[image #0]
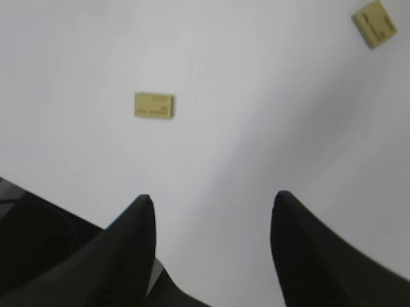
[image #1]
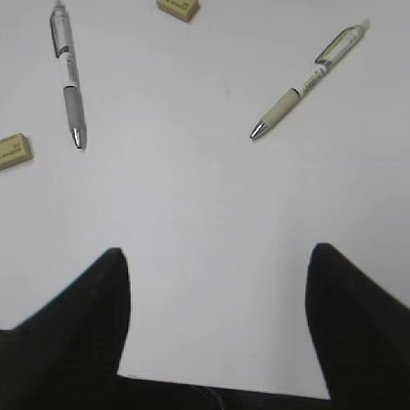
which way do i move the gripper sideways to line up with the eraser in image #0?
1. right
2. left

1

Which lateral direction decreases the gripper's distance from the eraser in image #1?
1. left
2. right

1

